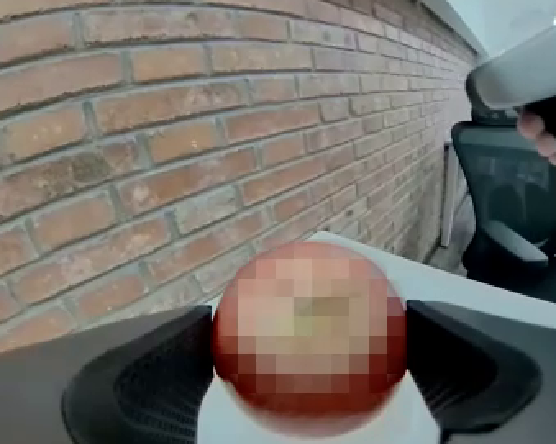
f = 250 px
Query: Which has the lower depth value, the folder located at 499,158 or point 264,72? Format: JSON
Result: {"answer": null}
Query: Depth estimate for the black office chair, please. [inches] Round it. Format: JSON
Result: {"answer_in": 27}
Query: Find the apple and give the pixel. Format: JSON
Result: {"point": [312, 346]}
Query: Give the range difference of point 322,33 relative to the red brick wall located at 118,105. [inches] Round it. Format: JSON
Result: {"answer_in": 7}
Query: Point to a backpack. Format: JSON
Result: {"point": null}
